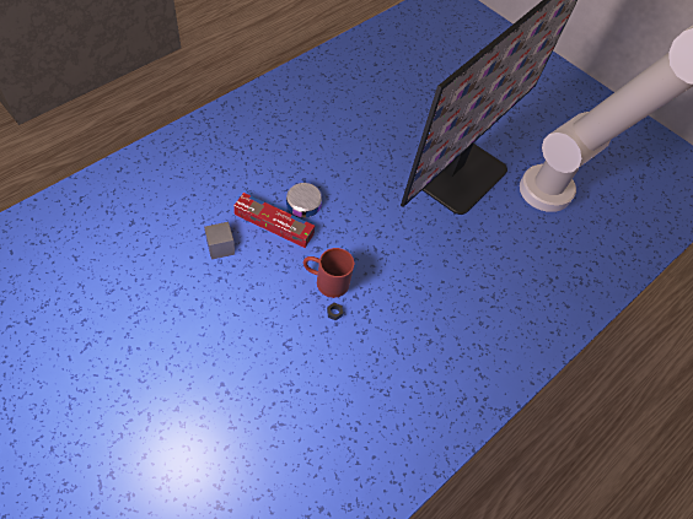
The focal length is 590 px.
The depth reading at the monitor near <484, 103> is 4.3 feet.
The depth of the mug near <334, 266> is 4.4 feet.
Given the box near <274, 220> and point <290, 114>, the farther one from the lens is point <290, 114>.
